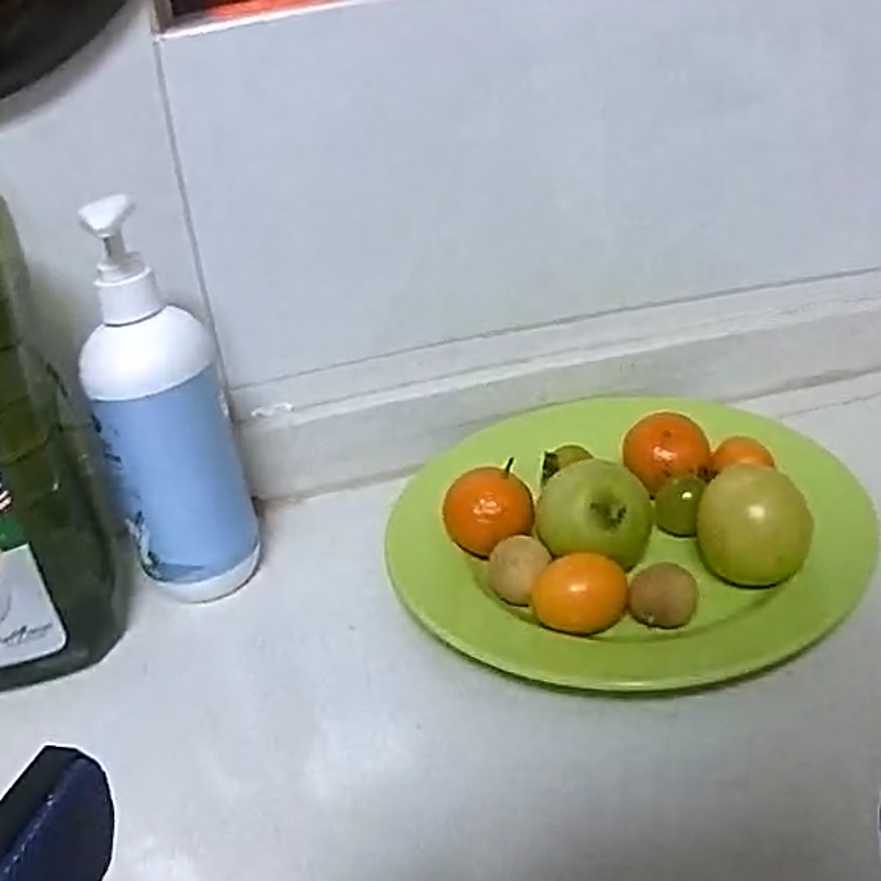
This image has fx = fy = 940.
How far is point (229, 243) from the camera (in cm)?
43.9
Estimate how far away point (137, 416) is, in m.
0.370
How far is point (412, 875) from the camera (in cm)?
29.0
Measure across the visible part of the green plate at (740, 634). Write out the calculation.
Actual size ≈ 21.8 cm
Opposite edges: (386, 545), (877, 545)
Size in the image = 877 − 386 = 491 px
